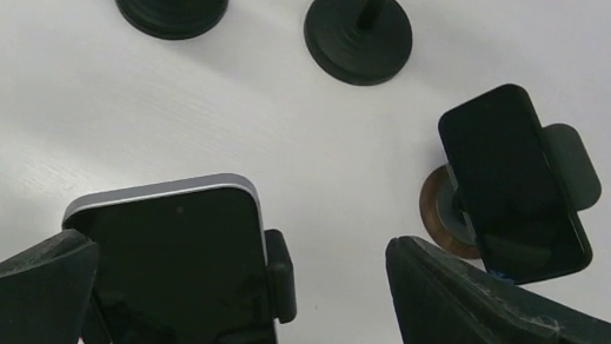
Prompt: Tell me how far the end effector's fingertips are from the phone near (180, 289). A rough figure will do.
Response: Estimated at 6 centimeters.

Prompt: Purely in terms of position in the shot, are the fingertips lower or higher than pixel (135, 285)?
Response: In the shot, the fingertips appear higher than pixel (135, 285).

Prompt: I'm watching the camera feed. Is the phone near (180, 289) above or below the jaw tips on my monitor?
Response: The phone near (180, 289) appears below the jaw tips in the picture.

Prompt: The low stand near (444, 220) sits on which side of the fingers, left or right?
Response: That's right.

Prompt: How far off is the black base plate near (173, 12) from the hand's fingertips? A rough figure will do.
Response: About 38 centimeters.

